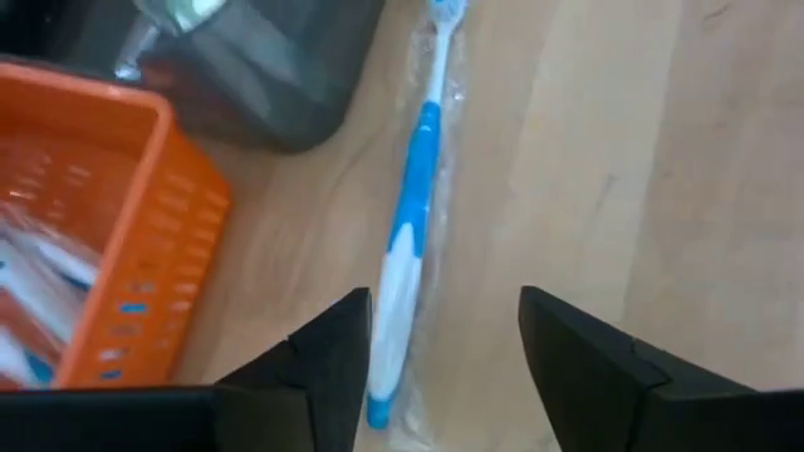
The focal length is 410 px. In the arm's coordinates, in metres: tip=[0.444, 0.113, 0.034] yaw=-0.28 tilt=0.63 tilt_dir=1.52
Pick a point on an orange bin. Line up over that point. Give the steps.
Orange bin: pixel (107, 173)
Where the gripper would land: (451, 310)
Gap right in the picture ≈ -0.151 m
Gap up in the picture ≈ 0.061 m
Picture right, in the arm's axes = (cos(yaw), sin(yaw)) = (cos(-0.28), sin(-0.28)) = (0.961, -0.276)
Picture up, in the arm's axes = (-sin(yaw), cos(yaw)) = (0.276, 0.961)
Move = gap right · picture right + gap up · picture up = -0.151 · (0.961, -0.276) + 0.061 · (0.276, 0.961) = (-0.128, 0.100) m
Target = tip + move = (0.444, 0.113) + (-0.128, 0.100) = (0.316, 0.213) m
Length of the move = √((-0.128)² + 0.100²) = 0.162 m
Lined up before moving (within 0.02 m)? 0.162 ≥ 0.02, so no
